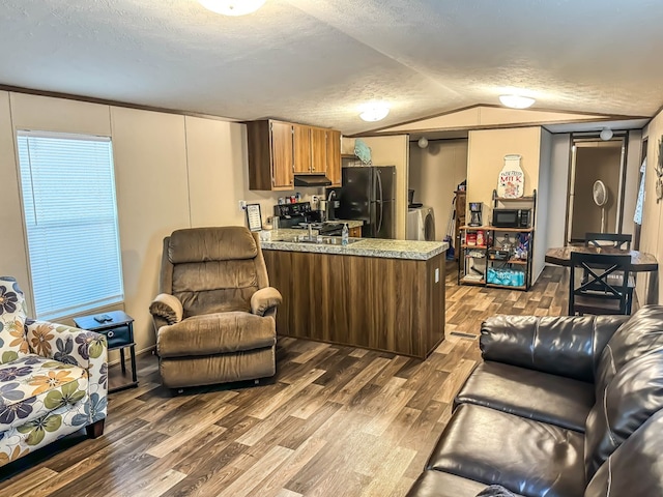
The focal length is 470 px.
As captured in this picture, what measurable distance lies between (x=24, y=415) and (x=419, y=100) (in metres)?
4.58

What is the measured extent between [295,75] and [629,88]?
8.44ft

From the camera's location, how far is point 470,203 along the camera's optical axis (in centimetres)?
648

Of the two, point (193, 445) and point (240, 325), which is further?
point (240, 325)

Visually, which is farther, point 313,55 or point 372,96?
point 372,96

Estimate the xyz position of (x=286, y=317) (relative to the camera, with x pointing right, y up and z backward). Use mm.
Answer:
(-434, -663, -4547)

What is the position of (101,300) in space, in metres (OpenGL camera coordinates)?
(-1.85, -0.42, -3.79)

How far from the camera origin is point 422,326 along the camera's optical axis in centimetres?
388

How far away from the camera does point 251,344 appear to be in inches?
131

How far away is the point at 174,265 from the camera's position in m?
3.89

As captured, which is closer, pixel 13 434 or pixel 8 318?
pixel 13 434

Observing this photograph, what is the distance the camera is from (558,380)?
233cm

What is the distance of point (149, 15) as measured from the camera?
2334mm

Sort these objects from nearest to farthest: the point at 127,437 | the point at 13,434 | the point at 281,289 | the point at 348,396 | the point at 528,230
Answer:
the point at 13,434
the point at 127,437
the point at 348,396
the point at 281,289
the point at 528,230

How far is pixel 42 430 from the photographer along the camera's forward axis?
247 cm

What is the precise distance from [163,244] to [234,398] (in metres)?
1.53

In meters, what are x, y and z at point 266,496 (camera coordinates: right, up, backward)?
(-0.31, -1.19, -2.26)

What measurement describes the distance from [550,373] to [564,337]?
7.8 inches

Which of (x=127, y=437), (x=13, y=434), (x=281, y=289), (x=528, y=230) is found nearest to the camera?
(x=13, y=434)

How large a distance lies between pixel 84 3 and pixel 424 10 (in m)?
1.58

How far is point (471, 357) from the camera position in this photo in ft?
12.9

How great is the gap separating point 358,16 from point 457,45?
2.42 ft

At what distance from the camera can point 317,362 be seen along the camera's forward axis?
390cm
